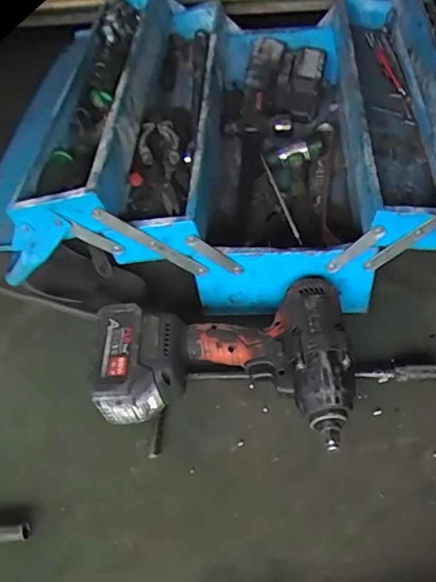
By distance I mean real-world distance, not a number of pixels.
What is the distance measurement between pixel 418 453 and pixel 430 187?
0.306 metres

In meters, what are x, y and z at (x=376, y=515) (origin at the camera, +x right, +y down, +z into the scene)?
(0.148, 0.209, 0.463)

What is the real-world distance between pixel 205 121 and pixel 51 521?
473 mm

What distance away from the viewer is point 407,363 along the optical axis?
564 millimetres

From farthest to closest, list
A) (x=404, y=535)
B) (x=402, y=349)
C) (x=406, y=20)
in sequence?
1. (x=406, y=20)
2. (x=402, y=349)
3. (x=404, y=535)

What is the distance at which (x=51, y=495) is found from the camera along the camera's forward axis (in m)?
0.515

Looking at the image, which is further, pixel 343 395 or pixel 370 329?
pixel 370 329

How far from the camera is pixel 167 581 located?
0.444 metres

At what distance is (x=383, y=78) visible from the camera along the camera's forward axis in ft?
2.540

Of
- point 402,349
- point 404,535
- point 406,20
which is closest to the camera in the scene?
point 404,535

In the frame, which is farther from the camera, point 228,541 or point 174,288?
point 174,288

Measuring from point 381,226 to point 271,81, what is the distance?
42.9 cm

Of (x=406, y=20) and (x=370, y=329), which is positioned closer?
(x=370, y=329)

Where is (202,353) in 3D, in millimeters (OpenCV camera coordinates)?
(-16, 66, 546)

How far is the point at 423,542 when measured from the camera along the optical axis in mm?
443

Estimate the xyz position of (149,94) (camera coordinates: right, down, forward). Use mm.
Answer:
(-91, -262, 754)

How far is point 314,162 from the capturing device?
796 mm

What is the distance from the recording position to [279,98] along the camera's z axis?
2.876 feet

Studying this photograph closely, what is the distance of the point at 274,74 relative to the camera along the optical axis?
86.1cm

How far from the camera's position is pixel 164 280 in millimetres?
674

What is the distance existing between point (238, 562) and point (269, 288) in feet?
0.965

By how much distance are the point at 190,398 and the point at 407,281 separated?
0.301m

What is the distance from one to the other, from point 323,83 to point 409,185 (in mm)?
355
